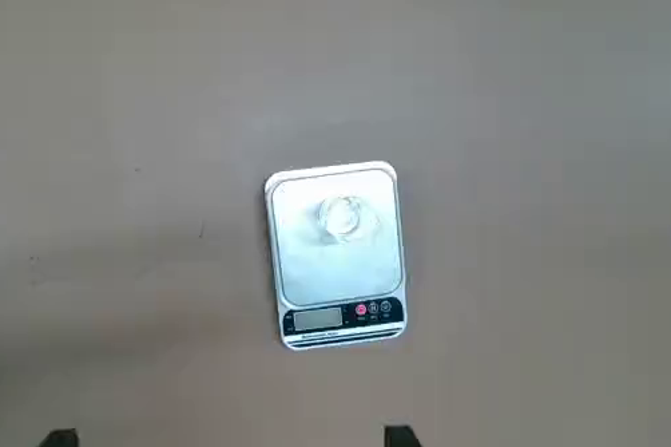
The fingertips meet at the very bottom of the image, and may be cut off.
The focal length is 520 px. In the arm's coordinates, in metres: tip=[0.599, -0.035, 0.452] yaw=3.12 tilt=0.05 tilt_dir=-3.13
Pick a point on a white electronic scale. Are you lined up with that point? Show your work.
White electronic scale: pixel (297, 266)
Going straight down, the gripper lands at: (237, 252)
Error right in the image ≈ 0.065 m
Error up in the image ≈ -0.014 m
Image right, in the arm's axes = (cos(yaw), sin(yaw)) = (cos(3.12), sin(3.12)) = (-1.000, 0.022)
Image up, in the arm's axes = (-sin(yaw), cos(yaw)) = (-0.022, -1.000)
Move = error right · image right + error up · image up = 0.065 · (-1.000, 0.022) + (-0.014) · (-0.022, -1.000) = (-0.065, 0.015) m
New position = tip + move = (0.599, -0.035) + (-0.065, 0.015) = (0.534, -0.020) m
Length of the move = √((-0.065)² + 0.015²) = 0.067 m
Lined up (within 0.02 m)? 0.067 ≥ 0.02, so no
